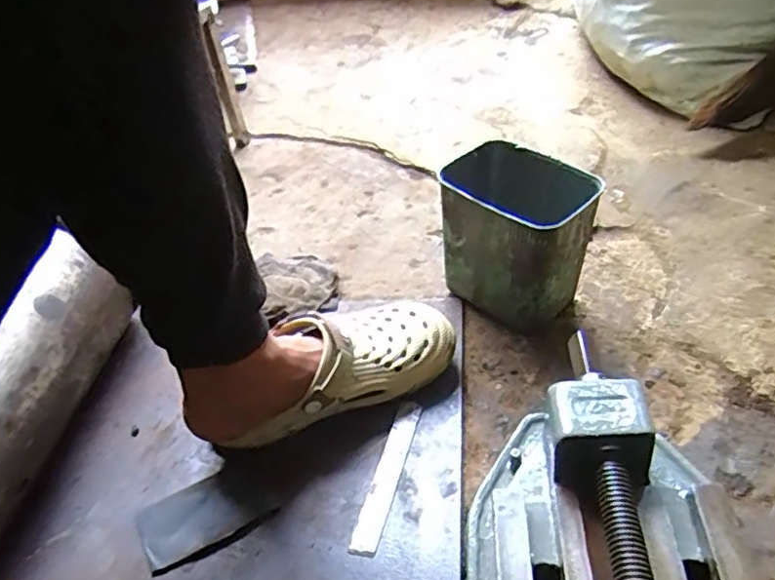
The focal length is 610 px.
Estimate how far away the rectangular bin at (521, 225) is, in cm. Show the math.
Edges: (523, 147), (523, 333)
Real span ~ 20.8 cm
Apparent span = 333 - 147 = 186 px
Distance = focal length * real span / apparent span = 610 * 20.8 / 186 = 68.2 cm
